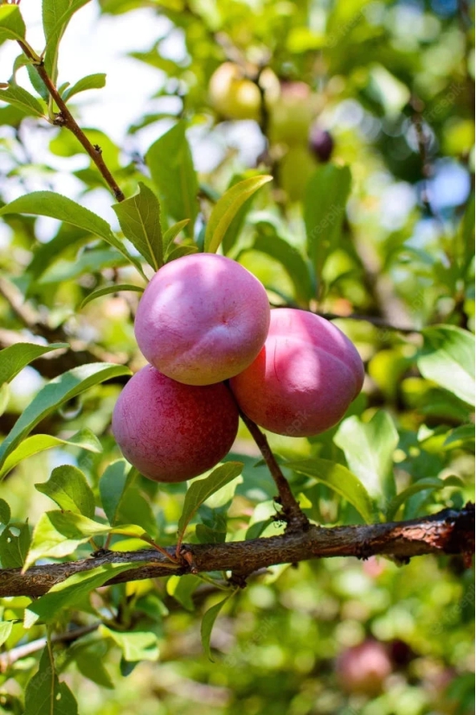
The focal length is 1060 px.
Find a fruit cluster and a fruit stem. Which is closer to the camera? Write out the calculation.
Fruit cluster: at (220, 348), depth ≈ 34.5 cm
Fruit stem: at (279, 481), depth ≈ 38.5 cm
Comparison: 34.5 < 38.5
Closer: fruit cluster
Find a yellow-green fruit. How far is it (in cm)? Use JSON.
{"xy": [241, 92], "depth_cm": 73.3}
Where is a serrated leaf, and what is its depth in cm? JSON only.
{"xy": [324, 211], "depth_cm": 52.6}
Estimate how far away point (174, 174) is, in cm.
45.8
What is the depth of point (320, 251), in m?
0.547
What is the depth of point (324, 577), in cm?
87.4
